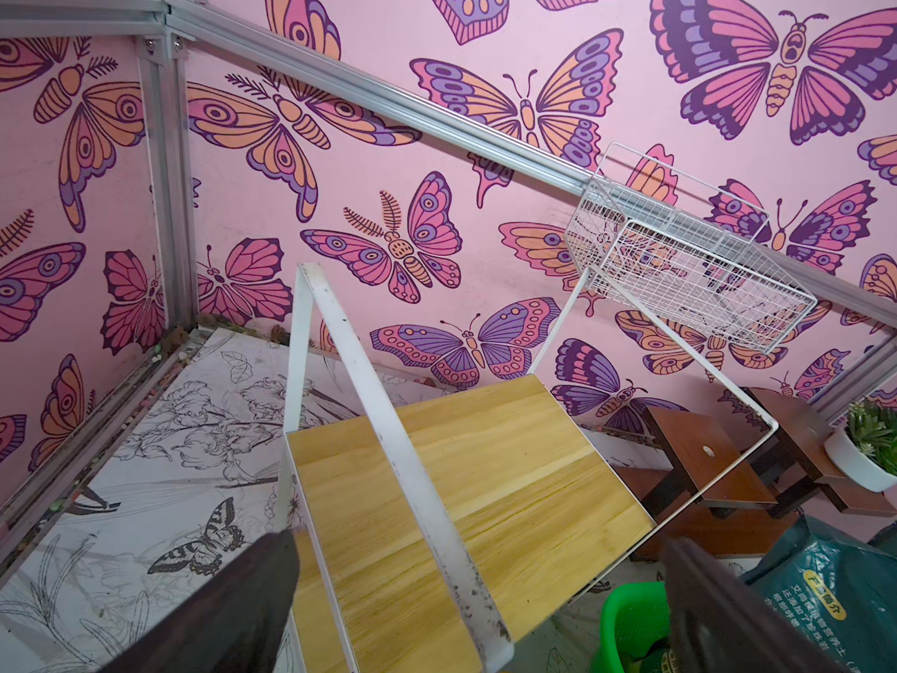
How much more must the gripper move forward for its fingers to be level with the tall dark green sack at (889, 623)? approximately 8.5 centimeters
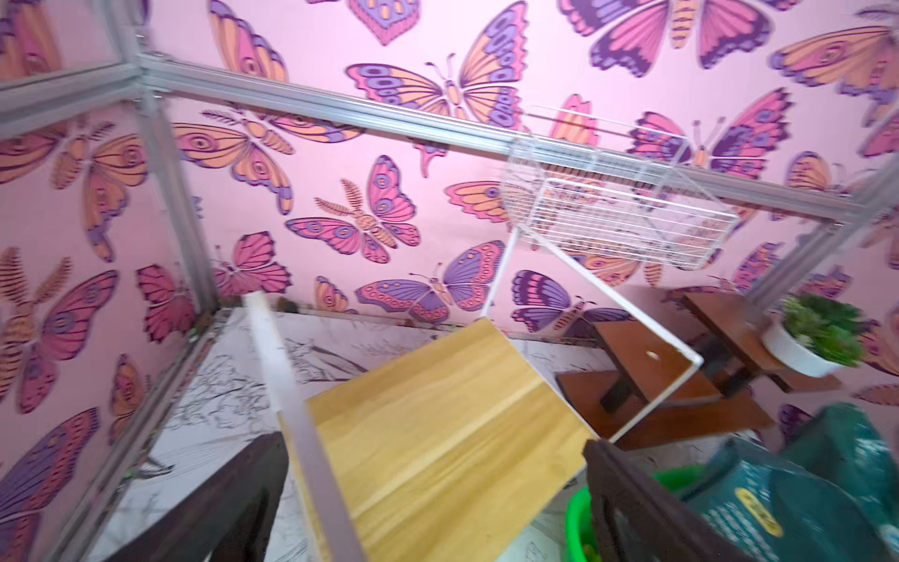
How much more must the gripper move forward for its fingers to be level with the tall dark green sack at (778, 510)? approximately 7.7 centimeters
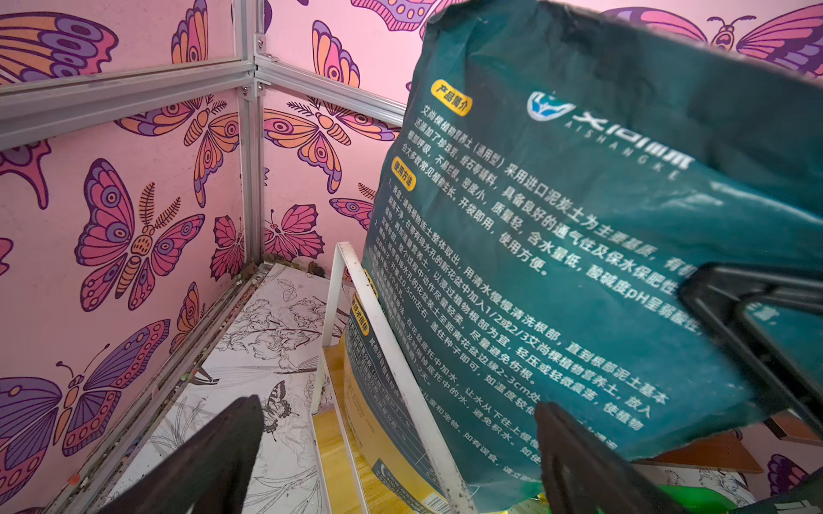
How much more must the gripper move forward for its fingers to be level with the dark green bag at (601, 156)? approximately 5.2 centimeters
